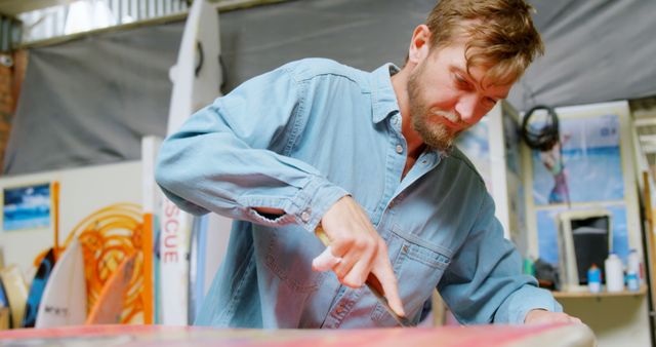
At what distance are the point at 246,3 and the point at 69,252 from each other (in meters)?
1.73

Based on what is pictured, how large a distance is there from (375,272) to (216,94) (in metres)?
2.98

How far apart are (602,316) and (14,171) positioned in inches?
139

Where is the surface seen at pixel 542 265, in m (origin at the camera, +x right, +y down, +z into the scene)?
(0.94, 0.40, 3.00)

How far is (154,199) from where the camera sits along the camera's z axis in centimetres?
345

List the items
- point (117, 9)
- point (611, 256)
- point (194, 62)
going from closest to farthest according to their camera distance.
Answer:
point (611, 256) < point (194, 62) < point (117, 9)

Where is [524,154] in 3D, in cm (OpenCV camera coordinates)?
(93, -9, 326)

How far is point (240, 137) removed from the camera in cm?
97

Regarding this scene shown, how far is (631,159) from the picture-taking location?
3.14 meters

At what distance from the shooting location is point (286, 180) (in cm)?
87

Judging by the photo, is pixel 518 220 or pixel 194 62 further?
pixel 194 62

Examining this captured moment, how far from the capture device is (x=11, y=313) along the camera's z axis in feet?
12.7

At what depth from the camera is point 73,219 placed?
414cm

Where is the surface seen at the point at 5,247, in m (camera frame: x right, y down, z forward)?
(-2.01, 0.46, 4.27)

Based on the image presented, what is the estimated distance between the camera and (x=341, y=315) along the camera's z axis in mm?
1091

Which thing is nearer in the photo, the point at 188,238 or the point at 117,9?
the point at 188,238

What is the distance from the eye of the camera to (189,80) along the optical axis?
342 centimetres

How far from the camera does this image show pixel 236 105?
99cm

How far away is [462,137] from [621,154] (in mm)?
909

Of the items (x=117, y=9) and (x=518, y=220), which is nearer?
(x=518, y=220)

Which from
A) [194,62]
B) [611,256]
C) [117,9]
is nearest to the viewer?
[611,256]

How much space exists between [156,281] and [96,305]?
46 centimetres

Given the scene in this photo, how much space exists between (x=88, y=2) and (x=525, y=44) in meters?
4.03
